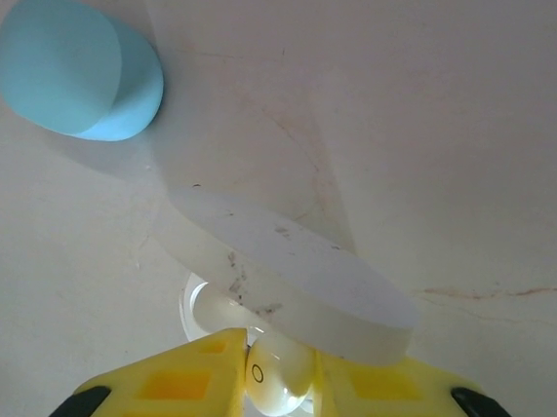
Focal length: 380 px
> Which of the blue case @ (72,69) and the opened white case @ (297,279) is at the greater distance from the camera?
The more distant is the blue case.
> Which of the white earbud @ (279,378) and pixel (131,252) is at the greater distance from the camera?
The more distant is pixel (131,252).
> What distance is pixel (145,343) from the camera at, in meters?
I'd estimate 0.140 m.
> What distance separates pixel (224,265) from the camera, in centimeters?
Somewhere near 6.5 cm.
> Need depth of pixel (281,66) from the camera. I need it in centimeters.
It's 11.6 cm away.
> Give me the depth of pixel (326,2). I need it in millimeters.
Estimated at 110 mm.
